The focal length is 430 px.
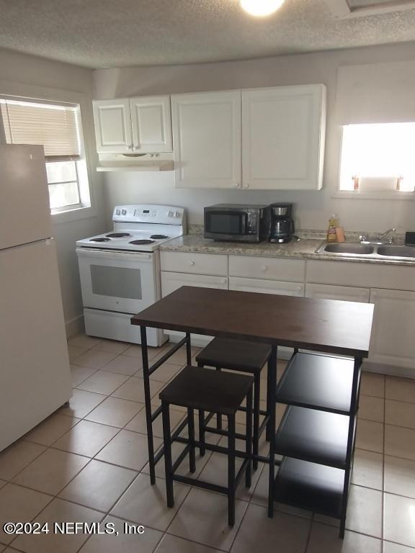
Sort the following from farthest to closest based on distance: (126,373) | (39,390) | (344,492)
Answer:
(126,373), (39,390), (344,492)

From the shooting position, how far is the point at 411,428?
2525mm

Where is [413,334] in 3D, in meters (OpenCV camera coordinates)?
(1.40, 0.40, 2.92)

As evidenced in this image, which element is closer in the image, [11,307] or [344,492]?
[344,492]

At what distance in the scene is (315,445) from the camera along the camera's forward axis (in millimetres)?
1851

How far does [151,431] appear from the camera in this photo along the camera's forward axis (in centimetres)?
208

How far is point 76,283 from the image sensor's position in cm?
392

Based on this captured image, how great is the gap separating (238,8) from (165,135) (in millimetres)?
1397

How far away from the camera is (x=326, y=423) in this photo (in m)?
2.03

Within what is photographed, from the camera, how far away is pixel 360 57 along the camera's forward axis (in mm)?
3117

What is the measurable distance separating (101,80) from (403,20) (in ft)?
8.34

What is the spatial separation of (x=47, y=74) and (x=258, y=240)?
2135 mm

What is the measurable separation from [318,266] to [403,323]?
0.69 metres

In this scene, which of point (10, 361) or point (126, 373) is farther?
point (126, 373)

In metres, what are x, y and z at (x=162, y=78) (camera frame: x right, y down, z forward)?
(-0.39, -1.71, 3.68)

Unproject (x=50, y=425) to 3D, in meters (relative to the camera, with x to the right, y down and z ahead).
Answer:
(-0.96, 0.92, 2.63)

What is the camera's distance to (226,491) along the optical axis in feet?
6.07

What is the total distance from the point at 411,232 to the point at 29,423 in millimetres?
2923

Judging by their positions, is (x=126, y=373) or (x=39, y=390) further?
(x=126, y=373)

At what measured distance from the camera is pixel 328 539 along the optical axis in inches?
71.4

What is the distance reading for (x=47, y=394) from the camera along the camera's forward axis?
262cm

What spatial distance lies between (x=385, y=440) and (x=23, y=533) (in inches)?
75.1

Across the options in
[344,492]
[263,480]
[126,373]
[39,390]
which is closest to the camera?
[344,492]
